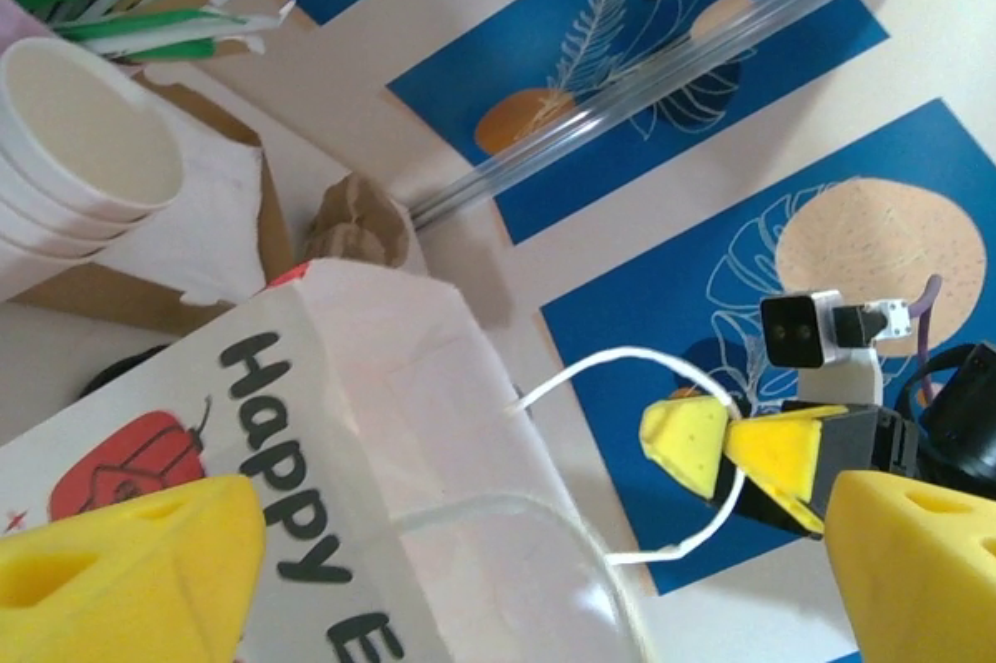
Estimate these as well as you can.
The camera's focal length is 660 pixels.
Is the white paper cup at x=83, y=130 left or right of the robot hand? left
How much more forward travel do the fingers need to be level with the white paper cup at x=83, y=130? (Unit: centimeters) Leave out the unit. 20.5
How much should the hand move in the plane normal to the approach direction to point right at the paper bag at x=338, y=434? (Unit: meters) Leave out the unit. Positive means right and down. (-0.051, 0.037)
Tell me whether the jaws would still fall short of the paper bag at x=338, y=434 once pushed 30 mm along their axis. Yes
